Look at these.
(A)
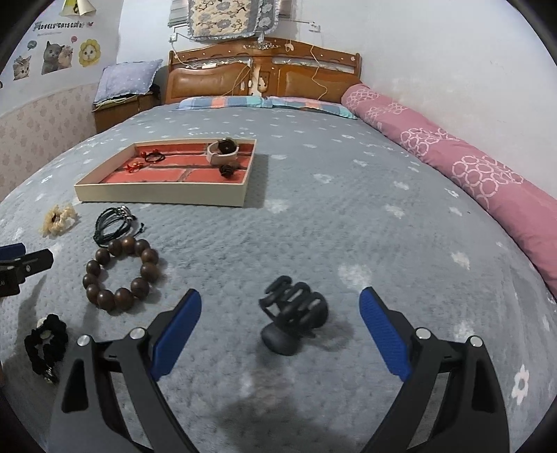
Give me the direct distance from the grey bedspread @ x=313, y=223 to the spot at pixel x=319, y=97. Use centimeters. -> 170.8
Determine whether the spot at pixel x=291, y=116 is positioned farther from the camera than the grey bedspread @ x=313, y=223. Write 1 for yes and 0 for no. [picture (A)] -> 1
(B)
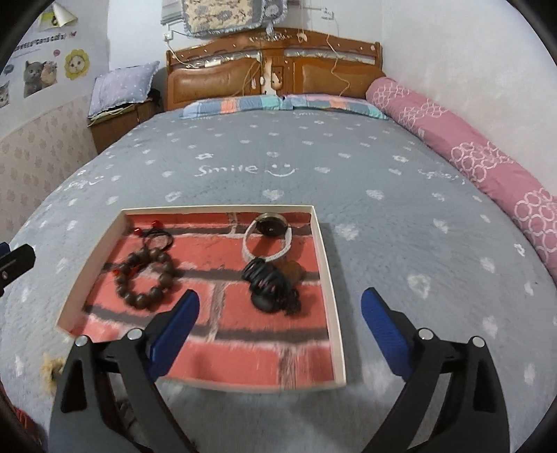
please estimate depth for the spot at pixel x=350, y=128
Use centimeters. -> 82.9
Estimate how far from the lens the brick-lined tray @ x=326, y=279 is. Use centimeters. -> 22.4
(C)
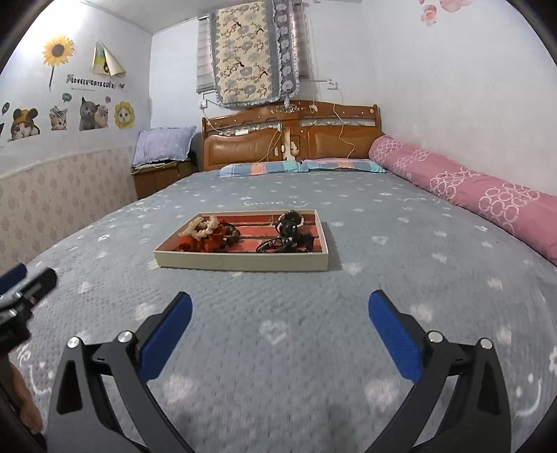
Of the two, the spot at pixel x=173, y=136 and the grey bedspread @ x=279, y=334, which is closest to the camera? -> grey bedspread @ x=279, y=334
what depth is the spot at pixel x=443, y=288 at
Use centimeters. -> 25.7
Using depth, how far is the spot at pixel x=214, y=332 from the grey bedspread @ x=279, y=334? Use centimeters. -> 8.0
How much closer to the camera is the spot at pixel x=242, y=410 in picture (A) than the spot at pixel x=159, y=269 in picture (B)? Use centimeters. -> 15.4
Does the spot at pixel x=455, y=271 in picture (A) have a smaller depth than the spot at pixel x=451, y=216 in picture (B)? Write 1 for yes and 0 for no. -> 1
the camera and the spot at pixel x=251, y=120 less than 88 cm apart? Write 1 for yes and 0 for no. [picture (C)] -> 0
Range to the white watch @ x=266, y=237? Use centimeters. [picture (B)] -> 30.3
